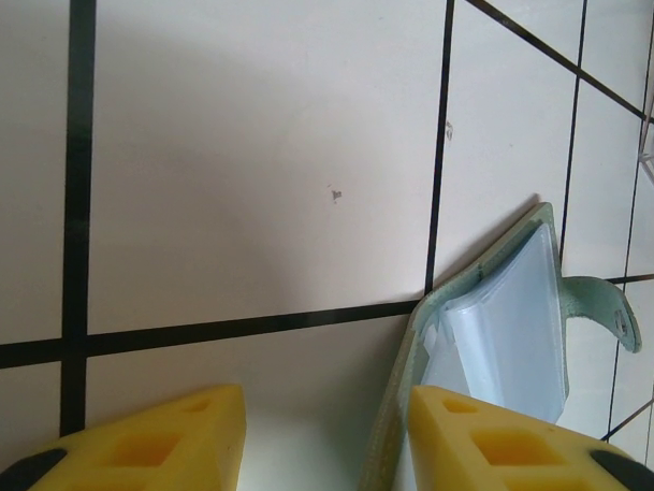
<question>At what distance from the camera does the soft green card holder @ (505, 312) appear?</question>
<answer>16.1 centimeters.</answer>
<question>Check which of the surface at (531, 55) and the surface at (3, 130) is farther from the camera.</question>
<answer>The surface at (531, 55).</answer>
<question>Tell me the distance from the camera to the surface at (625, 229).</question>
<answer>25.7 centimeters.</answer>
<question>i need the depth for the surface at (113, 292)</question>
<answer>7.6 centimeters.</answer>
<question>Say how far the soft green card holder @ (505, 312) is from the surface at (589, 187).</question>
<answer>10.0 centimeters.</answer>
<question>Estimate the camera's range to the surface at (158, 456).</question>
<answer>7.1 centimeters.</answer>
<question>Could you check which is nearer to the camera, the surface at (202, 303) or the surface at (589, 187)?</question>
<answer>The surface at (202, 303).</answer>
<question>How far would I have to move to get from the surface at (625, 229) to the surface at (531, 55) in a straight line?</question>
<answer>15.0 centimeters.</answer>
